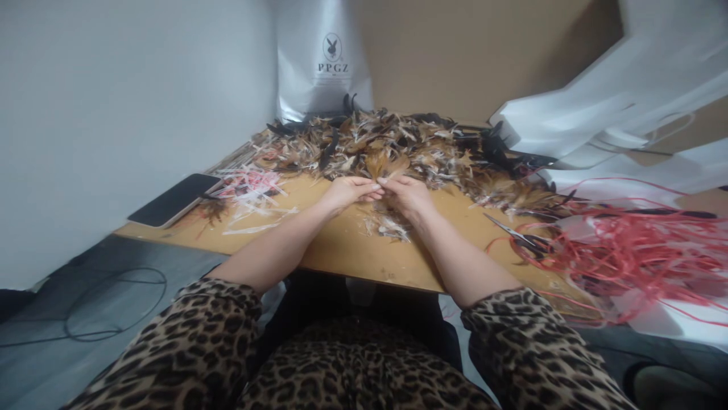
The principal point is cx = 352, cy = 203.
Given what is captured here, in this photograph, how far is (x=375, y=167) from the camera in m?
0.312

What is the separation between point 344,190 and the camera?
0.305 m

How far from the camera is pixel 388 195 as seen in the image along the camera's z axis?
0.341 metres

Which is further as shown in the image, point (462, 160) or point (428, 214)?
point (462, 160)

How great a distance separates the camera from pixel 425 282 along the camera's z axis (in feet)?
0.952

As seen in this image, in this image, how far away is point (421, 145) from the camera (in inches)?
16.02

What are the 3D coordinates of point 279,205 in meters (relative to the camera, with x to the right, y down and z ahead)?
(-0.155, 0.007, 0.380)

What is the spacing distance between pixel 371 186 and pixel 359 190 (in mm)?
26

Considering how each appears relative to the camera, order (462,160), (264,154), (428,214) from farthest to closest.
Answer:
(462,160), (264,154), (428,214)

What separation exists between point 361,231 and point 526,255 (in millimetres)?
304

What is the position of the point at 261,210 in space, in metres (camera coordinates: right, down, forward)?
(-0.183, 0.019, 0.359)

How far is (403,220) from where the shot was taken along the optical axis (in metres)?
0.365

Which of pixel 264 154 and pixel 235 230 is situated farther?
pixel 264 154

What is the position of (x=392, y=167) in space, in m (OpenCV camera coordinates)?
(0.067, -0.080, 0.308)

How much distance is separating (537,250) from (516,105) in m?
0.675

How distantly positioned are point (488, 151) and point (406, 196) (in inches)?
17.57

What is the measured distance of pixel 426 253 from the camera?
323 mm

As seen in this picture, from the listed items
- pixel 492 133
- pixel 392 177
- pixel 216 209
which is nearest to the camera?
pixel 392 177

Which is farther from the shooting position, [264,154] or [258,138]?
[258,138]

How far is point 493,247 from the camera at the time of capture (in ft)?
1.128

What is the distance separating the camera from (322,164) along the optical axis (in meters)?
0.417

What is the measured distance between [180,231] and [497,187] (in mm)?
629

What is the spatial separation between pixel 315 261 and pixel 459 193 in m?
0.375
